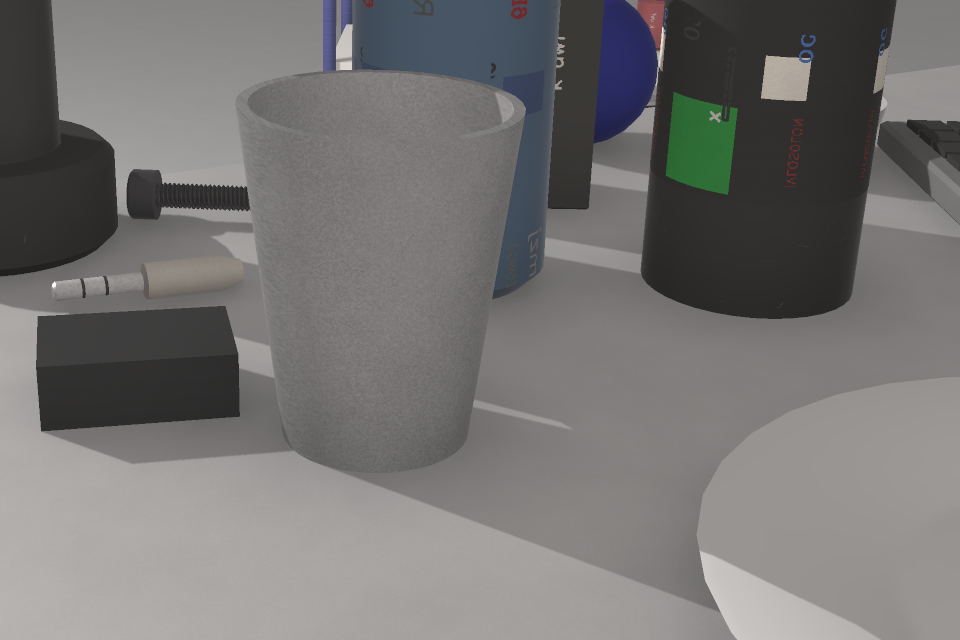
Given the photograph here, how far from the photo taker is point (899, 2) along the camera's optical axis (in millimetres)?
5366

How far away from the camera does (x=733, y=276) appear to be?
19.66 inches

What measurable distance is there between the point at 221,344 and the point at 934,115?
487mm

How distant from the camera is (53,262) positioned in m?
0.51

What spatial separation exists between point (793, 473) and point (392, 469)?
104 mm

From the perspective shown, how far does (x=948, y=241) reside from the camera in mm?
587

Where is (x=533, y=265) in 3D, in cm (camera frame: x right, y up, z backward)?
(1.8, 1.9, -51.1)

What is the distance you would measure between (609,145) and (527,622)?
1.300ft

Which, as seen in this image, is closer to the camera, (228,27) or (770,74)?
(770,74)

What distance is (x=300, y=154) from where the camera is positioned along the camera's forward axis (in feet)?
1.15

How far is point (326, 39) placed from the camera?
2.27 m

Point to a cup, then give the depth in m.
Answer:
(377, 254), 0.360 m

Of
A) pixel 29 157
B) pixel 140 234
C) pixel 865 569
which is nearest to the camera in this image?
pixel 865 569

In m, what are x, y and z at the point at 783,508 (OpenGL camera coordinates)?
(0.073, -0.046, -0.359)

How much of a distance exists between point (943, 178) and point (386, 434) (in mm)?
335

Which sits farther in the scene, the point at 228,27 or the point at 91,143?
the point at 228,27

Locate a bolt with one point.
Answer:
[159, 196]

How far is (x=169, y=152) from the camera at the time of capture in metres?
3.24

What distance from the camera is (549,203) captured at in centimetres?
60.1
